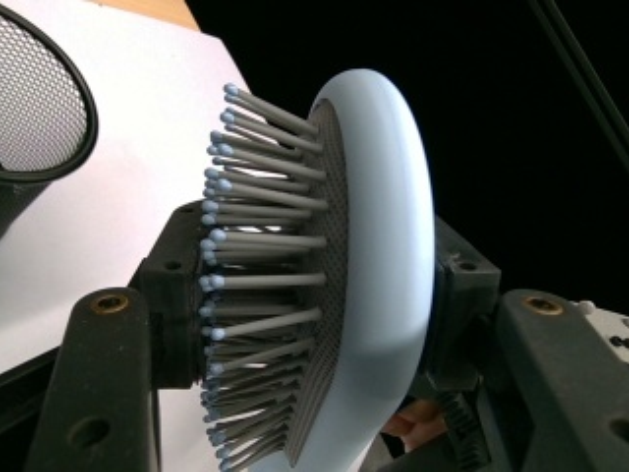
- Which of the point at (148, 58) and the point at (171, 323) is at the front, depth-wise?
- The point at (171, 323).
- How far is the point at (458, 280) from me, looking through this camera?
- 84 millimetres.
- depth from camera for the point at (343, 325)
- 81 millimetres.
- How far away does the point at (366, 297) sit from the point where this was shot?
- 77 millimetres.
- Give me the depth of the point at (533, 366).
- 66 millimetres.
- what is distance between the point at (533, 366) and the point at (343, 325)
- 31 millimetres.
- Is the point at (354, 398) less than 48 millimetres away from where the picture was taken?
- No.
